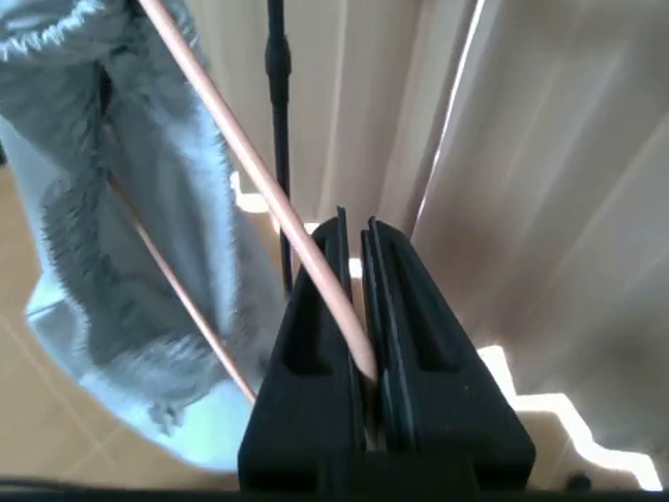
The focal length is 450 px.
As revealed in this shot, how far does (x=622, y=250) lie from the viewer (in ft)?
2.243

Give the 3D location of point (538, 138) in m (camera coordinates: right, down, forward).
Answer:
(0.287, -0.157, 0.644)

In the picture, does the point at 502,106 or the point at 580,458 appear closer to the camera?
the point at 502,106

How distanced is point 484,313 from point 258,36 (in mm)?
716

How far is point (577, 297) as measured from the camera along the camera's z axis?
2.613 feet

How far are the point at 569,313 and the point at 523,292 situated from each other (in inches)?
3.36

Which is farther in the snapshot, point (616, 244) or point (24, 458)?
point (24, 458)

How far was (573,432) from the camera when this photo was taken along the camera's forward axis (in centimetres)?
103.9

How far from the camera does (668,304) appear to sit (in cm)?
69.2

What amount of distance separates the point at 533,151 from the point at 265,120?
57.4 centimetres

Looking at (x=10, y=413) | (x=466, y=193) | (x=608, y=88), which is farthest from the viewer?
(x=10, y=413)

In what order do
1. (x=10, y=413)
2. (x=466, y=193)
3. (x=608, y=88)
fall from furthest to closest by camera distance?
(x=10, y=413) → (x=466, y=193) → (x=608, y=88)

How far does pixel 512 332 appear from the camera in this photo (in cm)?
97.4

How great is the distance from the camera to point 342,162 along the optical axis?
36.83 inches

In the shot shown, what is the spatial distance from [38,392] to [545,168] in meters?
1.263

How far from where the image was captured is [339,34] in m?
0.720

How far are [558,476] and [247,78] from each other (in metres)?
1.066

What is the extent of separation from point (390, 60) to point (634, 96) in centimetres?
32.9

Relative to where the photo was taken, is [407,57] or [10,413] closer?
[407,57]

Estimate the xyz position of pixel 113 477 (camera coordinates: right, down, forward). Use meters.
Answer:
(-0.514, 0.528, 1.042)

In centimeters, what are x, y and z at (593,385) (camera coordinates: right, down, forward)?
(51.7, 26.9, 91.5)

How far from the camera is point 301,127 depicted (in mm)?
946

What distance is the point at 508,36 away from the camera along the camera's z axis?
57.6cm
